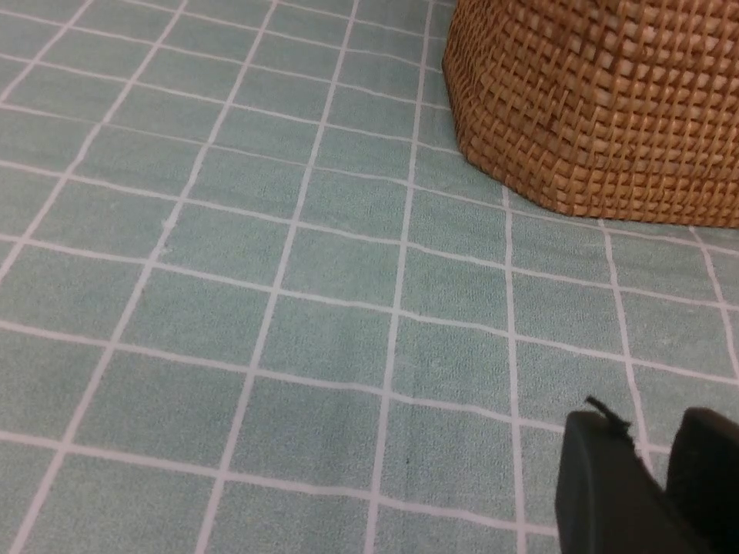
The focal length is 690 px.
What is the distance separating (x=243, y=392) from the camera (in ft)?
0.742

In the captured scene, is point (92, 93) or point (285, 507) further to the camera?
point (92, 93)

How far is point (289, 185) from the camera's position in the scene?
0.309m

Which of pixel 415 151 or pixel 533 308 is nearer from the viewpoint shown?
pixel 533 308

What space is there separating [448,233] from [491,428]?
0.100 meters

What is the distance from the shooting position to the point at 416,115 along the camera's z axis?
37.1 cm

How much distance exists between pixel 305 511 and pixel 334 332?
70 mm

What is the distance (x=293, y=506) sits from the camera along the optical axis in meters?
0.201

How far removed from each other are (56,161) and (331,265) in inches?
4.81

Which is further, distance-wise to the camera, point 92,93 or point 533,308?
point 92,93

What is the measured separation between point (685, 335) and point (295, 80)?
23.0cm

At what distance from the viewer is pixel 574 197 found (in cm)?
32.2

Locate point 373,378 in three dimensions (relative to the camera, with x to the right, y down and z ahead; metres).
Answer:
(0.001, 0.035, 0.241)

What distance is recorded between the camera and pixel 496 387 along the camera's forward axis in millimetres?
249

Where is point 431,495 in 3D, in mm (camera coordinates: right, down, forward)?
(19, 67, 213)

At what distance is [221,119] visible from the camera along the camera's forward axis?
13.15 inches

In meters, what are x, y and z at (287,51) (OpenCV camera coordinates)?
(-0.046, -0.126, 0.392)

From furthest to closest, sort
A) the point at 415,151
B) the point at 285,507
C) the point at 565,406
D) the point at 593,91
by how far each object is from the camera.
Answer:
the point at 415,151 > the point at 593,91 > the point at 565,406 > the point at 285,507

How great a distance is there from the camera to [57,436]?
8.00 inches

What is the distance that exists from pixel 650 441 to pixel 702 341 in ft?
0.215

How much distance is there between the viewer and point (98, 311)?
9.39 inches

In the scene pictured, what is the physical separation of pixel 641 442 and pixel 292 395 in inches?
4.85

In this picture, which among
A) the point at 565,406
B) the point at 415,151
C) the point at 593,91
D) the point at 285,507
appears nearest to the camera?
the point at 285,507
